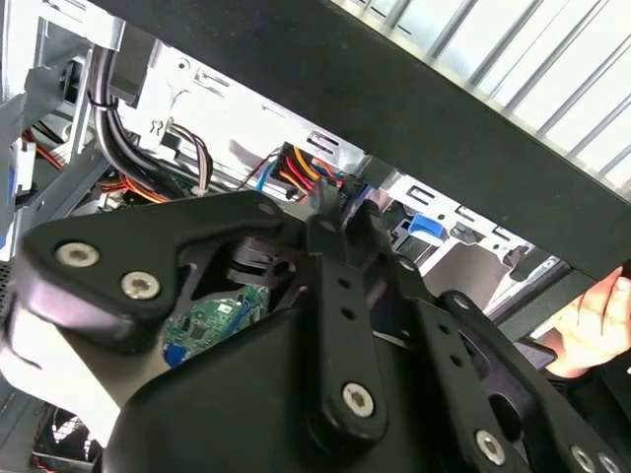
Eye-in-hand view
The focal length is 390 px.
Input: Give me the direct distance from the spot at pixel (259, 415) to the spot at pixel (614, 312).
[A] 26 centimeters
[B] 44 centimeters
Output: B
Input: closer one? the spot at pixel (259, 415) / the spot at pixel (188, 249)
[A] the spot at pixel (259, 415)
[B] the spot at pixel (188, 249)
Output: A
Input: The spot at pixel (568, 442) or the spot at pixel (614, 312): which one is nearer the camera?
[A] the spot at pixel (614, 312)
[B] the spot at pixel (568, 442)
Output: B
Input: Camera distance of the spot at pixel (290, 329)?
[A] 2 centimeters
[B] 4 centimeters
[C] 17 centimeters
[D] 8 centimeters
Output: D
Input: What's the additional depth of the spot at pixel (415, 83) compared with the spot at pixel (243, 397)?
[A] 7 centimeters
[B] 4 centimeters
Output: A
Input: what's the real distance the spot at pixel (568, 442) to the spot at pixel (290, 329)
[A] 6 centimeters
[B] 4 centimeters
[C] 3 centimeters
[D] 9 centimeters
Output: A
